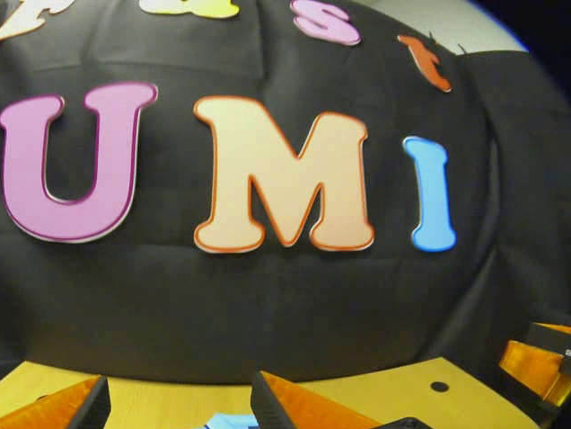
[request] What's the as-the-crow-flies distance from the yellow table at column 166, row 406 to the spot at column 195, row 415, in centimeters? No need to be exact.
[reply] I'd say 6 cm.
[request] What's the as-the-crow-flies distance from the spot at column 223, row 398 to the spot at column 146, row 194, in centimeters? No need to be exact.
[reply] I'd say 44 cm.
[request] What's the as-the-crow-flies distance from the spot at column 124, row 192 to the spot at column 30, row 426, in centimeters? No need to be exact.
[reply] I'd say 40 cm.
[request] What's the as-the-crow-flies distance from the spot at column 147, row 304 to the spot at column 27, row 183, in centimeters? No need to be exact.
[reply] I'd say 32 cm.
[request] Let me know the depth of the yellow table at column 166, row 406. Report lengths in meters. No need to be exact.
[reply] I'd say 0.36 m.
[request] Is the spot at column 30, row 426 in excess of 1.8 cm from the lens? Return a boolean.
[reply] True
